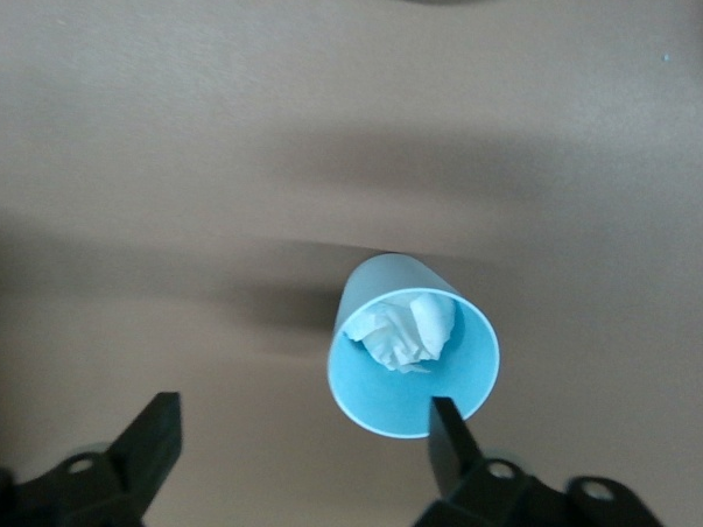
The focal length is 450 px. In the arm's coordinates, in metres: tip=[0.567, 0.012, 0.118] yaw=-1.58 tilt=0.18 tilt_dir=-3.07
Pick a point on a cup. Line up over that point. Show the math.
Cup: at (385, 401)
Where the gripper would land: (313, 301)
Error right in the image ≈ 0.037 m
Error up in the image ≈ -0.032 m
Image right, in the arm's axes = (cos(yaw), sin(yaw)) = (cos(-1.58), sin(-1.58)) = (-0.009, -1.000)
Image up, in the arm's axes = (-sin(yaw), cos(yaw)) = (1.000, -0.009)
Move = error right · image right + error up · image up = 0.037 · (-0.009, -1.000) + (-0.032) · (1.000, -0.009) = (-0.032, -0.037) m
Target = tip + move = (0.567, 0.012) + (-0.032, -0.037) = (0.535, -0.025) m
Length of the move = √((-0.032)² + (-0.037)²) = 0.049 m
Lined up already (within 0.02 m)? 0.049 ≥ 0.02, so no
